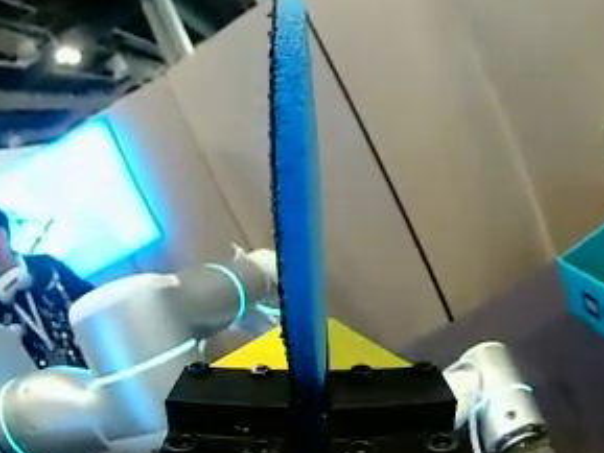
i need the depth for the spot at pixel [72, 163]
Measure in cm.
About 187.7 centimeters.
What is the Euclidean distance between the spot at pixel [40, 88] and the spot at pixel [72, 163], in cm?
Estimated: 466.7 centimeters.
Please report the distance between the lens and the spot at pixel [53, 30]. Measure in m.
It's 4.740 meters away.
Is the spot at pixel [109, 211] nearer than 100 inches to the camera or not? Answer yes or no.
yes
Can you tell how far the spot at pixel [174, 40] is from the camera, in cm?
It's roughly 520.0 centimeters from the lens.
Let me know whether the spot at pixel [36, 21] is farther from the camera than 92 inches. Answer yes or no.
yes
